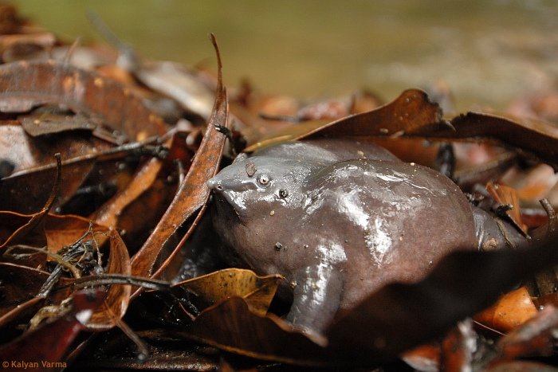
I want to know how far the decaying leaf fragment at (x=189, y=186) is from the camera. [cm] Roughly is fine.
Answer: about 19 cm
